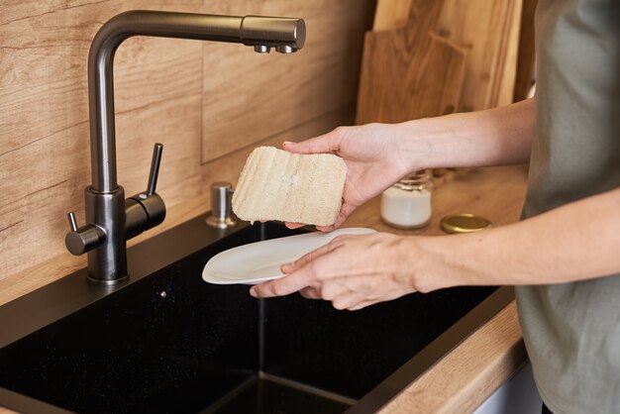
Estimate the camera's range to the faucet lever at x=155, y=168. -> Around 180.4 centimeters
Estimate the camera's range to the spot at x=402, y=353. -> Around 195.5 centimeters
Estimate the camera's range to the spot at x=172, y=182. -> Around 203.8 centimeters
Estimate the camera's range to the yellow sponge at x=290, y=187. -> Around 173.1 centimeters
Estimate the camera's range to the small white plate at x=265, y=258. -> Around 172.4 centimeters
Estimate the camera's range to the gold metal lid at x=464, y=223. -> Around 204.0 centimeters
